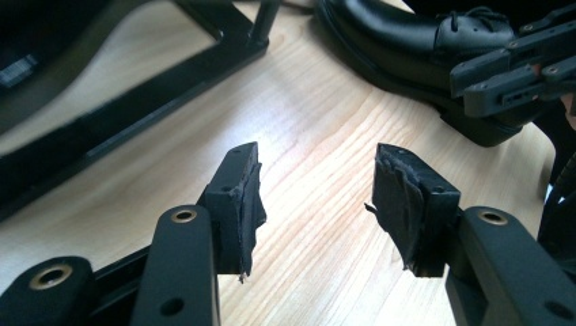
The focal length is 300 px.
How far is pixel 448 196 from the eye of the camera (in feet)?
0.239

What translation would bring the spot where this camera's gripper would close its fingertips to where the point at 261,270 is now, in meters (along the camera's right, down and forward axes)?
(-0.028, 0.068, 0.090)

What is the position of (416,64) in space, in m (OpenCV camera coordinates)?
(0.136, -0.103, 0.307)

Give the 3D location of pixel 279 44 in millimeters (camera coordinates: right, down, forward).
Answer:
(-8, -124, 308)

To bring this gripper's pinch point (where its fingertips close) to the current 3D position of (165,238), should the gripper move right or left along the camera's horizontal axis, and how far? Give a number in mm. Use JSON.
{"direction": "left", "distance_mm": 38}

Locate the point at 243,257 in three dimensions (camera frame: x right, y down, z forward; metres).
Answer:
(-0.012, 0.027, 0.083)

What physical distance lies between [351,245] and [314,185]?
2.22 inches

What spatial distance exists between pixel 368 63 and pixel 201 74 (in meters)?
0.180

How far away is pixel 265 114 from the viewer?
0.856ft

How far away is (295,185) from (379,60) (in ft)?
0.576

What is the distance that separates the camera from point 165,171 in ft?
0.681

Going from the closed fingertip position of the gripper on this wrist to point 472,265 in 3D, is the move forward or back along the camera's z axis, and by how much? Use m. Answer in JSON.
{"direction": "back", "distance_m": 0.049}

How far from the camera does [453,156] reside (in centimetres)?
33.1

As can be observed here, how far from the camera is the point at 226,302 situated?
186mm

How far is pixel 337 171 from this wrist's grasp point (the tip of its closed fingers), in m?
0.153

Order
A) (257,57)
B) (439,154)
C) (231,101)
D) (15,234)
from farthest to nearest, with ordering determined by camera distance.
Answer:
(439,154) → (257,57) → (231,101) → (15,234)

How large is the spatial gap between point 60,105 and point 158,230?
0.632 feet

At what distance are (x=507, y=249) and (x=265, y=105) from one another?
0.226m

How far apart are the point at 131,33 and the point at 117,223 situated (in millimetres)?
163

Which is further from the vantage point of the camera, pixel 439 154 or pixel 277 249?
pixel 439 154

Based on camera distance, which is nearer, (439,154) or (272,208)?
(272,208)

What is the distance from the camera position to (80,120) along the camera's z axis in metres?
0.192

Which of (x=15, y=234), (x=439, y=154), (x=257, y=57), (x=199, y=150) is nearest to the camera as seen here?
(x=15, y=234)

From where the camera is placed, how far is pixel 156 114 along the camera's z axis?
215 mm

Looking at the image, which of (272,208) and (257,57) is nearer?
(272,208)

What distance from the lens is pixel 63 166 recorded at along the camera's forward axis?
0.580 ft

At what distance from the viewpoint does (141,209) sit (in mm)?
192
